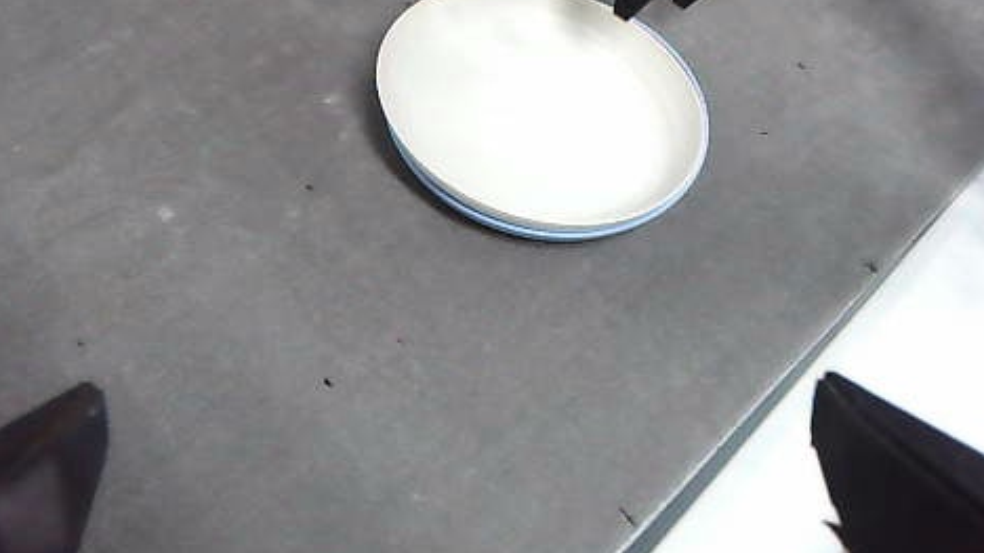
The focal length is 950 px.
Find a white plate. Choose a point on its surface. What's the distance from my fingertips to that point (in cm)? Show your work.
Where the fingertips would meet: pixel (471, 404), depth: about 12.3 cm
White plate: pixel (554, 116), depth: about 59.0 cm
Ahead = object depth - fingertip depth = 59.0 - 12.3 = 46.7 cm
Right of the fingertips: about 5.5 cm
Down from the fingertips: about -6.6 cm
Total distance = sqrt(ahead^2 + right^2 + down^2) = sqrt(46.7^2 + 5.5^2 + (-6.6)^2) = 47.5 cm
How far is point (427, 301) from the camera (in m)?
0.51
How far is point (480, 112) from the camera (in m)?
0.58
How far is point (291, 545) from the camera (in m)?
0.43
